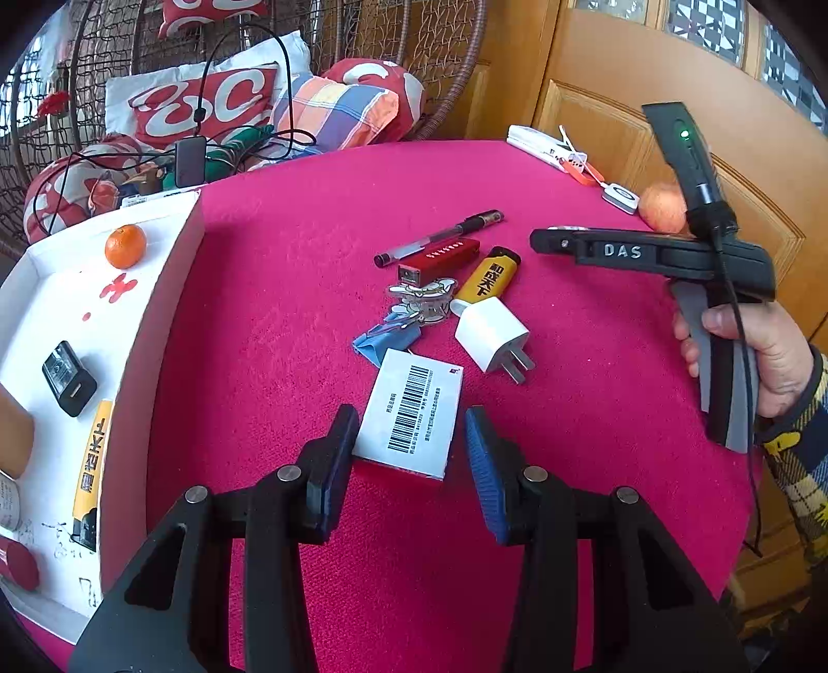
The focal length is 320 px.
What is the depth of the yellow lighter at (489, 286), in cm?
21.0
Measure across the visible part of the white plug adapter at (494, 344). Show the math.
Physical size ≈ 3.1 cm
Edge pixels: (475, 362), (519, 321)
Size in the image = sqrt((519 - 475)^2 + (362 - 321)^2) = 60 px
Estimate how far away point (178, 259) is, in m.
0.16
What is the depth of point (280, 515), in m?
0.06
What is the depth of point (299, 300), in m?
0.18
